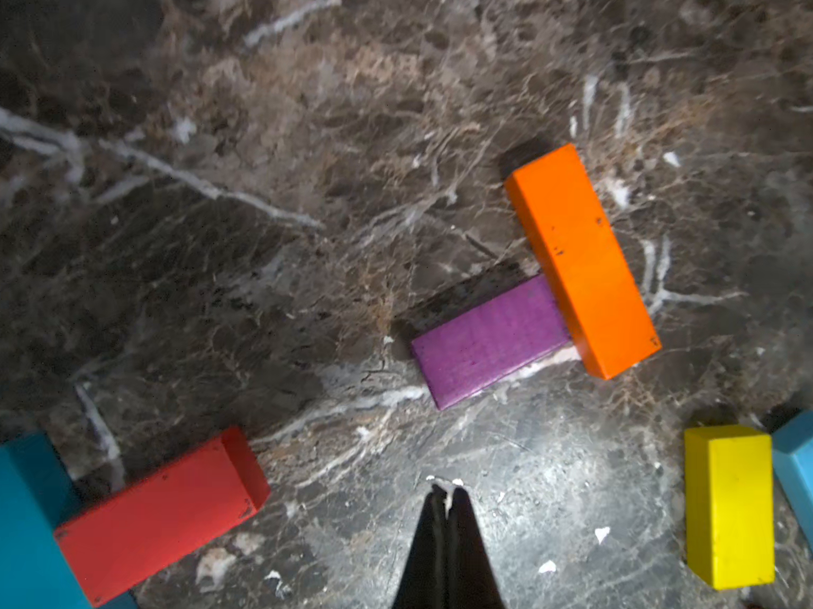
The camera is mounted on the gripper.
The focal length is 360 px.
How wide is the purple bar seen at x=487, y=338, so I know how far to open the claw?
28 mm
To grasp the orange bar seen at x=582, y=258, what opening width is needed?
32 mm
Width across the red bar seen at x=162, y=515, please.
29 mm
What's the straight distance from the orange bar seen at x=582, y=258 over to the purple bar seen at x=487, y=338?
49 mm
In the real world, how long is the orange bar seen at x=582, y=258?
88 mm
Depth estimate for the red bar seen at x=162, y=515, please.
124 mm
